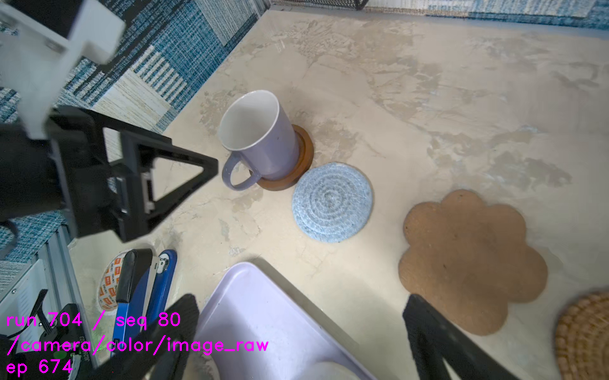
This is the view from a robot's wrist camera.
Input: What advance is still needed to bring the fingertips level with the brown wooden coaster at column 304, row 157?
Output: About 24.0 cm, forward only.
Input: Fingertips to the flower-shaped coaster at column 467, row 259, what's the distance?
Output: 20.0 cm.
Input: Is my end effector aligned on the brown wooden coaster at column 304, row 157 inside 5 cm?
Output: Yes.
